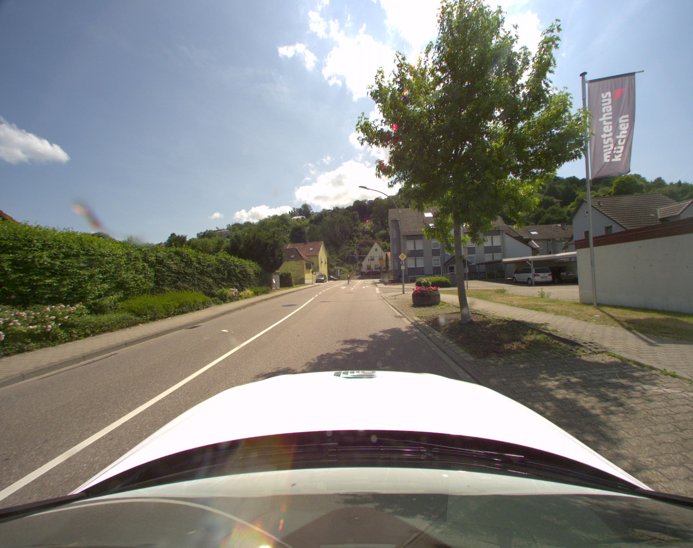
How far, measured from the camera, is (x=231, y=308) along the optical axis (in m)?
13.4

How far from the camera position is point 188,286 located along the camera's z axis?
13935 millimetres

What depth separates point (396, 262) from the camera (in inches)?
1739

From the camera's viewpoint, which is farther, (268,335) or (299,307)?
(299,307)

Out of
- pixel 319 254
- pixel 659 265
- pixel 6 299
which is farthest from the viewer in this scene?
pixel 319 254

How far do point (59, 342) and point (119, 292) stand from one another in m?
3.42

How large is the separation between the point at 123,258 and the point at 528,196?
539 inches

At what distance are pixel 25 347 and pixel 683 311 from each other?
1564 centimetres

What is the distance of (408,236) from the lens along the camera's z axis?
39.7 metres

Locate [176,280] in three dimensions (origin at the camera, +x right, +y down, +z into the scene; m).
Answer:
(-8.74, 0.38, 12.92)

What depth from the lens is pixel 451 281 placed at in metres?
25.5

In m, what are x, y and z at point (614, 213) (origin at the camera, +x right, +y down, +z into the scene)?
(27.20, -6.01, 26.80)

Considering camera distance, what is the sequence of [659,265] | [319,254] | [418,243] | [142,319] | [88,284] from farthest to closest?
[319,254], [418,243], [142,319], [88,284], [659,265]

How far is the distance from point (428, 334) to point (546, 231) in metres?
62.6

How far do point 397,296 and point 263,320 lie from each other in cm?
955

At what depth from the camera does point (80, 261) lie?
7.79m

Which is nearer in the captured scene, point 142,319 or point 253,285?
point 142,319

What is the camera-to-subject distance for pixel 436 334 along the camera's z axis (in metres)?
6.15

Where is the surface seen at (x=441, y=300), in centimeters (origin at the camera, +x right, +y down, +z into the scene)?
(423, 129, 1219)

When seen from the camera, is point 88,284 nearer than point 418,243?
Yes

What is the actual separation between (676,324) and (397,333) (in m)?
5.57

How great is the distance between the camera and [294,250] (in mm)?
51692

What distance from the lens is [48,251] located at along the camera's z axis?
282 inches
